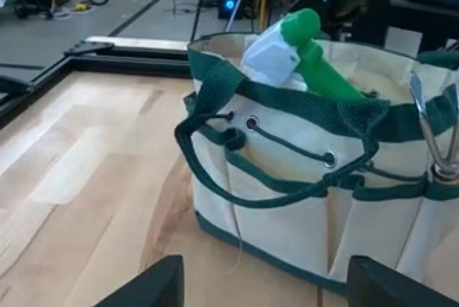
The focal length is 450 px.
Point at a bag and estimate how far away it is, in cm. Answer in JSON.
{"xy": [321, 192], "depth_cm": 26.9}
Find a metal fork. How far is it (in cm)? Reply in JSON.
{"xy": [449, 164], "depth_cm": 23.8}
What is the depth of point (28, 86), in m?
0.575
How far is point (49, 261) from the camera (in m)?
0.346
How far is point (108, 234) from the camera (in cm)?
37.6
